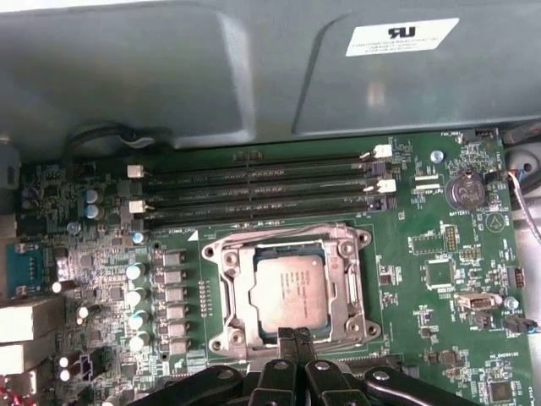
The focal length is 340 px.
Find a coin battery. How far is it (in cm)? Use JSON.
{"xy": [464, 190], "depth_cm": 20.3}
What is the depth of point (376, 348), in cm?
20.1
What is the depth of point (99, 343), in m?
0.199
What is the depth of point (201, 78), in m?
0.125
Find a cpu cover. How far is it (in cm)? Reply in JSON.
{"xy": [348, 288], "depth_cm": 19.8}
